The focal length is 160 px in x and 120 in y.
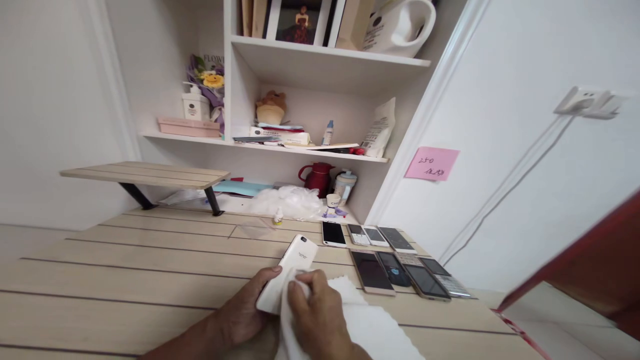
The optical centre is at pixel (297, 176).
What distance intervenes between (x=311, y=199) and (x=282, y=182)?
12.41 inches

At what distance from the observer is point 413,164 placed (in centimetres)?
52.9

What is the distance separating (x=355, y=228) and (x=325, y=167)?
0.40m

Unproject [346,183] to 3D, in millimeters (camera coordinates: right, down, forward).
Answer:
(234, 42, 759)

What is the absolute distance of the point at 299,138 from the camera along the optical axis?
703 mm

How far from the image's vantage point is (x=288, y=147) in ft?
1.80

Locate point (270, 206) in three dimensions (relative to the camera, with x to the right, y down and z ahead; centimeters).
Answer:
(-10.9, 16.1, 65.0)

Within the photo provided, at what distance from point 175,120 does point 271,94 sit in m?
0.43

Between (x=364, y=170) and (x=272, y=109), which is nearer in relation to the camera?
(x=272, y=109)

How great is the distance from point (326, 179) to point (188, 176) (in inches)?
24.37

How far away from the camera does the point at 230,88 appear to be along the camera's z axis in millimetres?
463

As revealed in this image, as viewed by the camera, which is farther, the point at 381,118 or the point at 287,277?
the point at 381,118

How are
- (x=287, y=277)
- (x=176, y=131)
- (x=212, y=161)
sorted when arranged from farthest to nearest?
(x=212, y=161)
(x=176, y=131)
(x=287, y=277)

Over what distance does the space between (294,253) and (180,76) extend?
89.4cm

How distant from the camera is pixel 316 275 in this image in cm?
25.9

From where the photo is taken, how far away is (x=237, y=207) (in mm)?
681

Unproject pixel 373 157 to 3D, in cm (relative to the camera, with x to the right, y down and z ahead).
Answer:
(26.6, -9.2, 55.5)

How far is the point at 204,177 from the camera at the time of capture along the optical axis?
0.43 meters

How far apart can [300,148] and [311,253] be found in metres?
0.41

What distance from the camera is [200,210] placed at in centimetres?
61.8

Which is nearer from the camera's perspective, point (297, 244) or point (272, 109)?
point (297, 244)

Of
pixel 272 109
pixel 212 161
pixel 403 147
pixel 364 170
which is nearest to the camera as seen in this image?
pixel 403 147

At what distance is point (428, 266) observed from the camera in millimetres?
427
